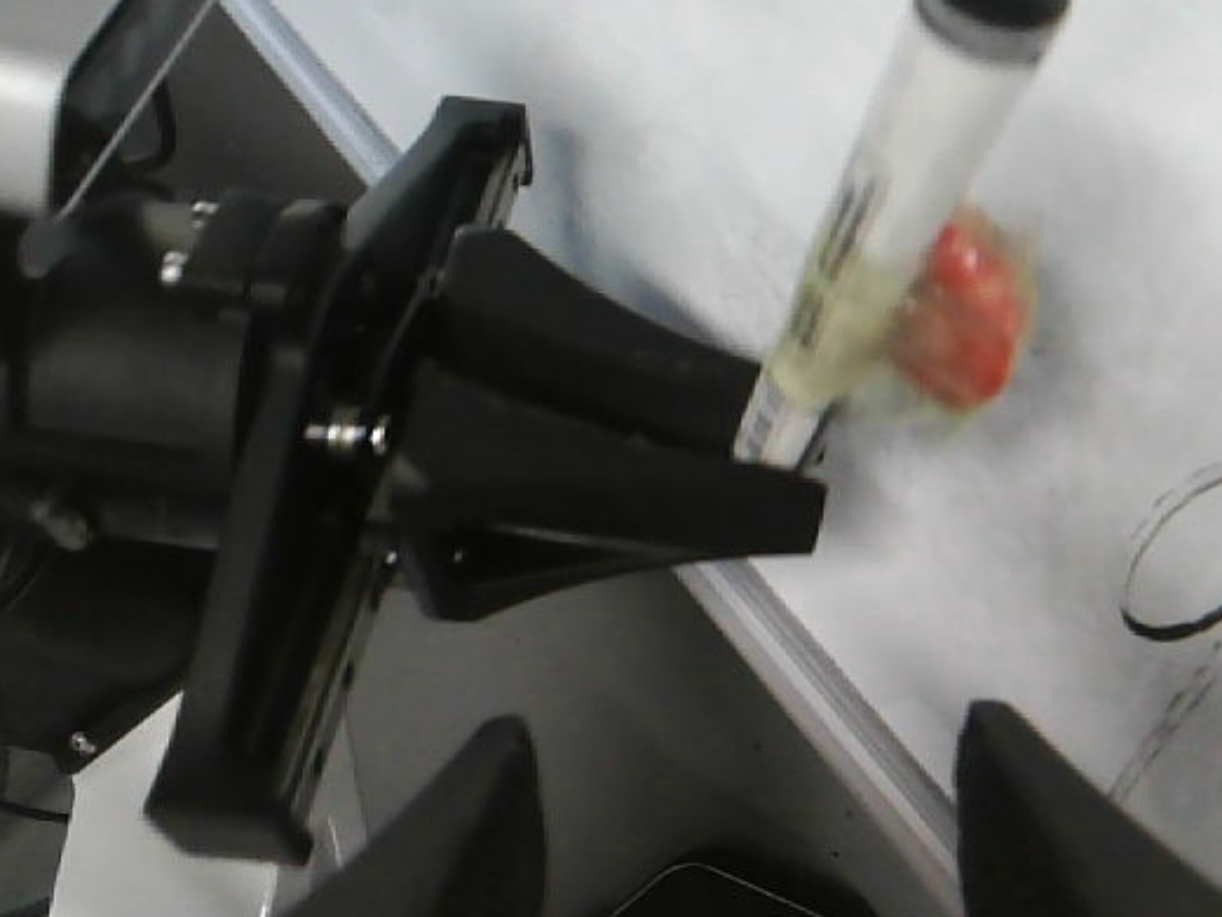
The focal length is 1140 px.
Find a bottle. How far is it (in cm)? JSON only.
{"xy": [988, 1], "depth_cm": 11.1}
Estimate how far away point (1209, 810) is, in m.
0.204
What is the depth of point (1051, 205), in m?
0.198
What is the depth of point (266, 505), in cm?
17.0
